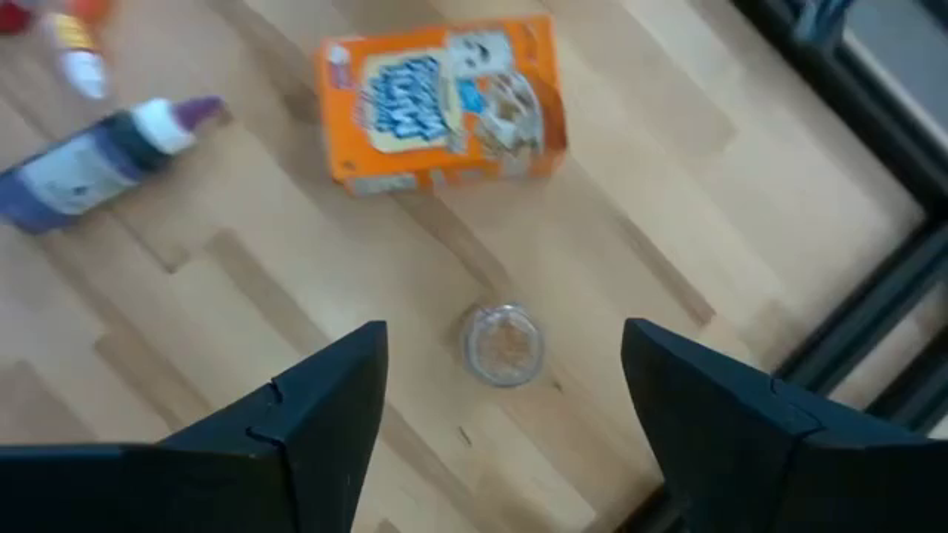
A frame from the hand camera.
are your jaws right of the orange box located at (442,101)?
yes
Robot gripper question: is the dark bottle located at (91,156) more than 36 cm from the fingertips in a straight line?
no
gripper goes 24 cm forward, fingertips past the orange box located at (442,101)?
yes
